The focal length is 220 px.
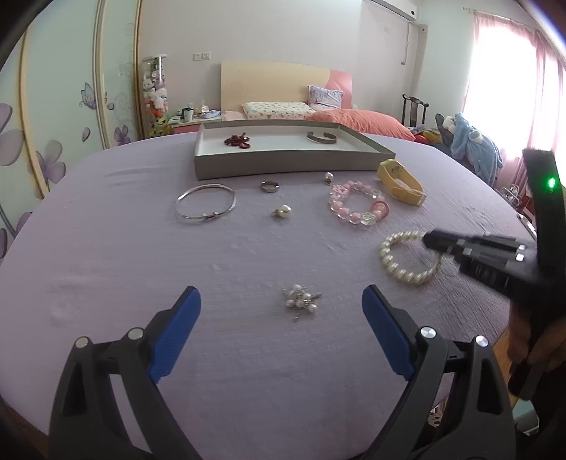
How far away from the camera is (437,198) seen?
0.298 metres

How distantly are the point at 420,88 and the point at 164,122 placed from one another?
3253 mm

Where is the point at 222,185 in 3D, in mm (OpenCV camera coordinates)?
(-73, -56, 255)

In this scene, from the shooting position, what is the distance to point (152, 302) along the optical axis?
13.3 cm

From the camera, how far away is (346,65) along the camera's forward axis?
1931mm

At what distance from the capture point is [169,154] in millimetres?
339

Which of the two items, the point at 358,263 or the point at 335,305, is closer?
the point at 335,305

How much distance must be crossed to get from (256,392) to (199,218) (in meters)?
0.166

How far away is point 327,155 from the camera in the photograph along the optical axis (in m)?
0.294

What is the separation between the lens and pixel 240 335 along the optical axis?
0.125 m

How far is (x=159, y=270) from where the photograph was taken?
155mm

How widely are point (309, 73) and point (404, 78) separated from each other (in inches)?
61.09

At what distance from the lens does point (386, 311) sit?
0.271 feet

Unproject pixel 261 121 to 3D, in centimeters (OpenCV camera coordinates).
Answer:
(-4.4, -23.6, 42.6)

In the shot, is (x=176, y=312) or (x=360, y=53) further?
(x=360, y=53)

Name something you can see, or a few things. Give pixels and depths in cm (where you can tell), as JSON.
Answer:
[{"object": "thin silver bangle", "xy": [205, 208]}, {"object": "shallow grey tray", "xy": [283, 165], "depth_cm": 28.6}, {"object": "small pearl brooch", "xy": [301, 301], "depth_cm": 14.3}]

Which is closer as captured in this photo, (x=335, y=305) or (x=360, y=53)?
(x=335, y=305)

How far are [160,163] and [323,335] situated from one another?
34.5cm
